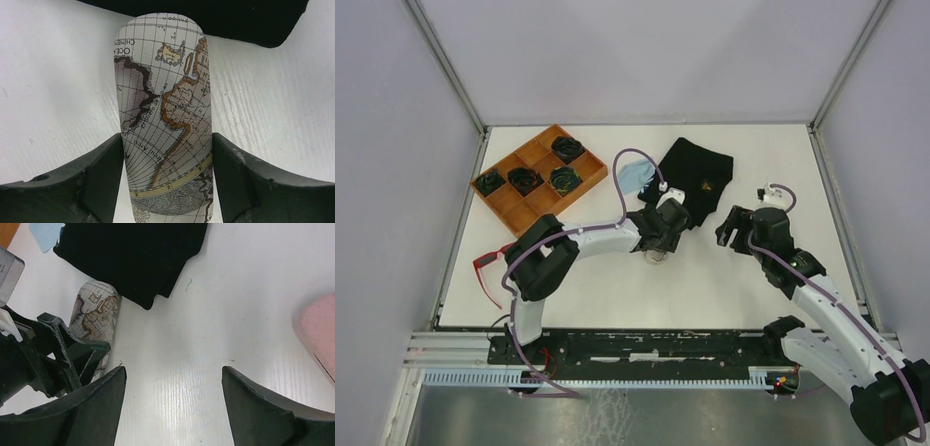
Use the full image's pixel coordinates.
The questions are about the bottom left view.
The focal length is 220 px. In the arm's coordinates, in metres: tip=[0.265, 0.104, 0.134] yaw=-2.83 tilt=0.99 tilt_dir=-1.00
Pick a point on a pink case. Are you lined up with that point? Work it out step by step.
Pink case: at (330, 334)
Where the gripper would land if lowered vertically: (210, 364)
Offset right in the image ≈ 0.119 m
Offset up in the image ≈ 0.030 m
Image right, in the arm's axes = (cos(yaw), sin(yaw)) = (cos(-2.83), sin(-2.83)) = (-0.952, -0.307)
Image up, in the arm's axes = (-sin(yaw), cos(yaw)) = (0.307, -0.952)
Move = offset right × image right + offset up × image up = 0.119 × (-0.952, -0.307) + 0.030 × (0.307, -0.952) = (-0.104, -0.065) m
New position = tip + move = (0.265, 0.104) + (-0.104, -0.065) = (0.161, 0.039) m
Length of the move = √((-0.104)² + (-0.065)²) = 0.123 m
Lined up (within 0.02 m)? 0.123 ≥ 0.02, so no
